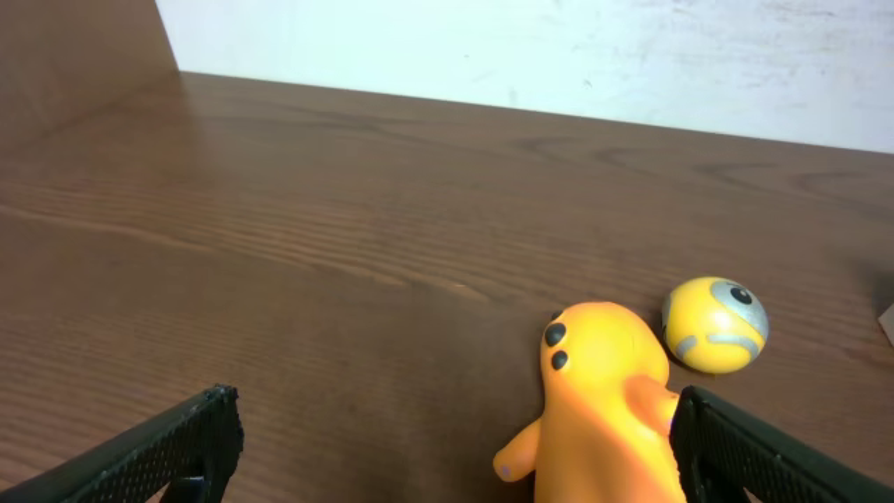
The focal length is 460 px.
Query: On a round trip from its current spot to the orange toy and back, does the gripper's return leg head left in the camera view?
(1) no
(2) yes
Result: (2)
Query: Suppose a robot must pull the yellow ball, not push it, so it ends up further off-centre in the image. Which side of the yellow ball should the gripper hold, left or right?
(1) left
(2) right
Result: (2)
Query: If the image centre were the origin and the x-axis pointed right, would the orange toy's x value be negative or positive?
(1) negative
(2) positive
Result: (2)
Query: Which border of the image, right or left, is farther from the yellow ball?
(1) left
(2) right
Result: (1)
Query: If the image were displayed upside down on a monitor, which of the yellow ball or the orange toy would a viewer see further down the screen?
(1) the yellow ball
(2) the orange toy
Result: (1)
